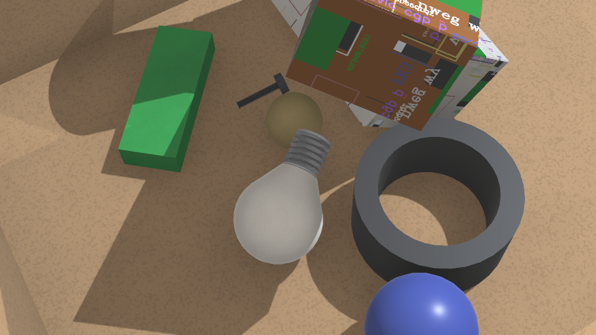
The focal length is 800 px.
Input: Checking: how far is the bolt at x=279, y=84 from my camera right now?
A. 55.1 centimetres B. 29.9 centimetres C. 16.2 centimetres
Output: A
Input: Give the depth of the bulb at x=285, y=204 relative to the camera.
A. 48.9 centimetres B. 29.8 centimetres
Output: A
Input: Can you tell how far the block at x=167, y=99 is from the camera?
A. 56.9 centimetres B. 115.1 centimetres C. 232.6 centimetres D. 470.1 centimetres
Output: A
Input: Check: the spot at pixel x=584, y=165 nearer than 30 centimetres to camera?
A. No B. Yes
Output: A
Input: ok so the spot at pixel x=278, y=56 and the spot at pixel x=247, y=284, which one is further away from the camera in this shot
A. the spot at pixel x=278, y=56 B. the spot at pixel x=247, y=284
Output: A
Input: At what distance from the camera does the spot at pixel x=67, y=79 appear?
A. 95.9 centimetres B. 60.5 centimetres
Output: B
Input: What distance is the spot at pixel x=499, y=179 from the camera at?
A. 91.0 centimetres B. 27.8 centimetres C. 50.3 centimetres
Output: C
